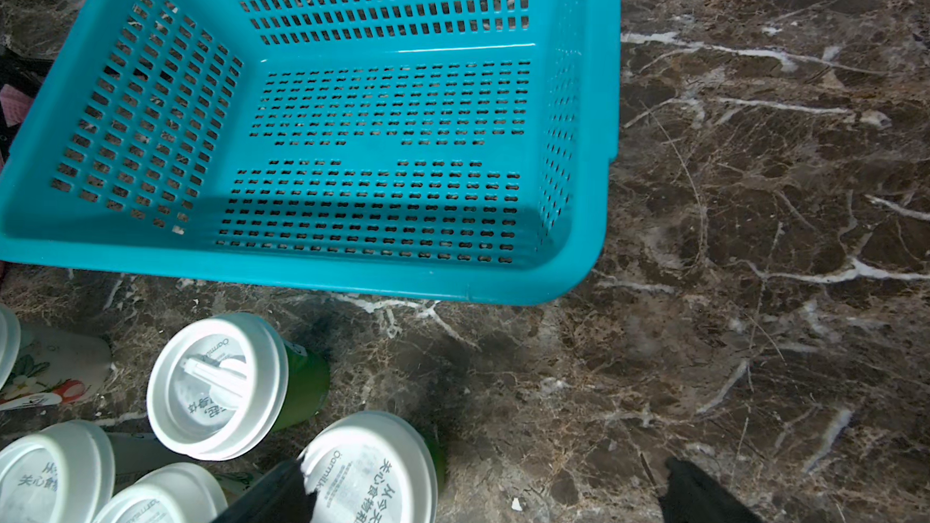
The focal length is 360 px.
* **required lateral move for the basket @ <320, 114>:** left
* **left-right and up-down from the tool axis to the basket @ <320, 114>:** left 14.8 centimeters, up 5.9 centimeters
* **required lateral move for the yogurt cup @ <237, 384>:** left
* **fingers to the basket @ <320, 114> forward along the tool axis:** 28.5 centimeters
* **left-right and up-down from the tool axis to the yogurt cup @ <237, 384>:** left 13.2 centimeters, down 5.0 centimeters
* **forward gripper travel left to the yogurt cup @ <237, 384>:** 8.3 centimeters
